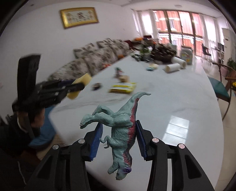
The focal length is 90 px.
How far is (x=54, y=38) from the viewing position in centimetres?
99.9

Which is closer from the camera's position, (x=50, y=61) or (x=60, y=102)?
(x=60, y=102)

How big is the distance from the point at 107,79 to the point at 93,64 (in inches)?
51.91

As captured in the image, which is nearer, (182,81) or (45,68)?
(182,81)

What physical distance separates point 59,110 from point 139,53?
0.955 metres

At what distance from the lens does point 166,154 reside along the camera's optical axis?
0.185 ft

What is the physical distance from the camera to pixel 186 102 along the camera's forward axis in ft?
0.880

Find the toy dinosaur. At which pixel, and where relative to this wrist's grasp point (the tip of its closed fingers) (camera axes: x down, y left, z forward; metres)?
(122, 132), offset (0.000, -0.003, -0.023)

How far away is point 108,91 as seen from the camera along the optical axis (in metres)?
0.435

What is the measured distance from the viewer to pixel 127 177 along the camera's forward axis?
150 millimetres

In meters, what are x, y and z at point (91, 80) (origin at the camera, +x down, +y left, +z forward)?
(-0.152, 0.191, 0.601)

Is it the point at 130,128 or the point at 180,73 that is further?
the point at 180,73

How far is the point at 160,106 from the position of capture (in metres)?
0.288

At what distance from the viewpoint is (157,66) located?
528 millimetres

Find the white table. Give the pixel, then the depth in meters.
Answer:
[169, 95], 0.316 meters

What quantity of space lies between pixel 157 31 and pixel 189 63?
4.023 m

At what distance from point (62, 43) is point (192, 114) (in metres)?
1.930

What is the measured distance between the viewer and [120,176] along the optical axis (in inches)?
3.39

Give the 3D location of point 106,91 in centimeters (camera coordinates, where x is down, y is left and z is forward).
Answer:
(-5.1, 6.1, 43.4)
